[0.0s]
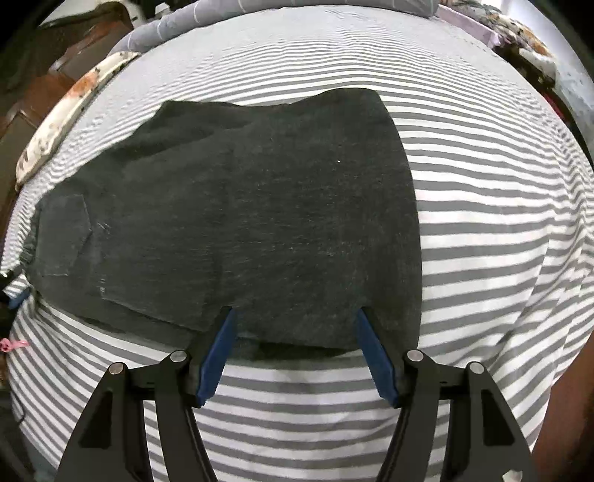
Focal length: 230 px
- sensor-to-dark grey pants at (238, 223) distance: 0.147 m.
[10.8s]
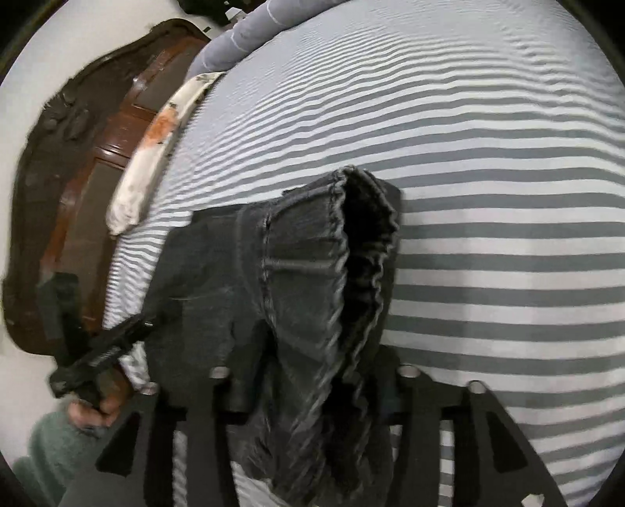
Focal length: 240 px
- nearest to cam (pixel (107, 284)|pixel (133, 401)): Pixel (133, 401).
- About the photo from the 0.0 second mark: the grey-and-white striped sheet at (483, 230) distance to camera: 0.129 m.
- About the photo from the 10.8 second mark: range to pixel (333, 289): 0.075 m.
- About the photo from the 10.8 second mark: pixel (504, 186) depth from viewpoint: 0.095 m.
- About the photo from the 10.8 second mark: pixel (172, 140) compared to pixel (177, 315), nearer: Pixel (177, 315).
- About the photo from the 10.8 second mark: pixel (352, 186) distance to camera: 0.083 m.
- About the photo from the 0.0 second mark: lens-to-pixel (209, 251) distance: 0.143 m.
